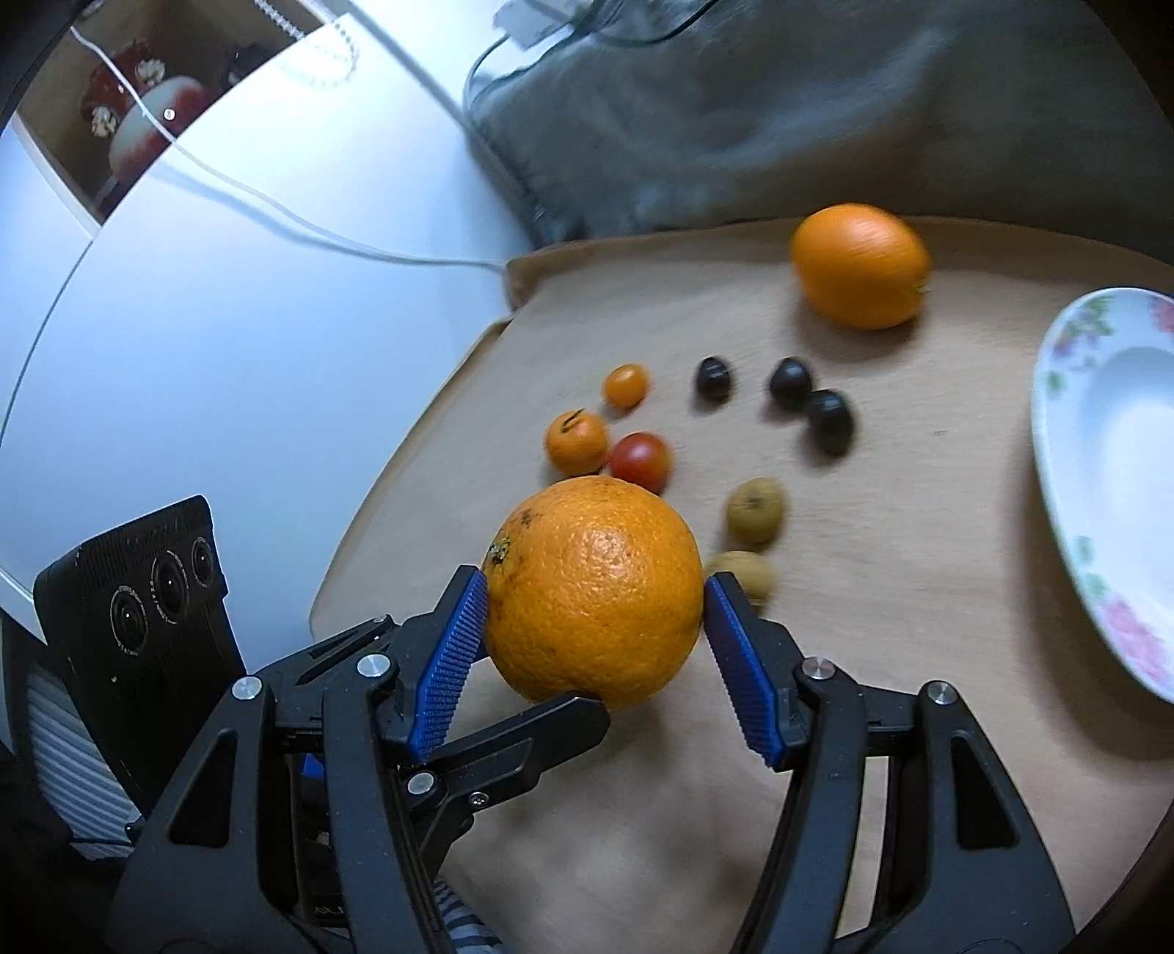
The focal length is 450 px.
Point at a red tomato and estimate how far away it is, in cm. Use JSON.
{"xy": [642, 459], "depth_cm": 21.7}
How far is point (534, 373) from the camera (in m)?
0.354
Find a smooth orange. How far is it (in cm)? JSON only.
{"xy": [577, 439], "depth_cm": 24.7}
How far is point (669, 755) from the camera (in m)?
0.146
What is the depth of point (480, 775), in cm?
8.1
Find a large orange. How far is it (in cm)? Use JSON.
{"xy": [862, 266], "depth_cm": 16.4}
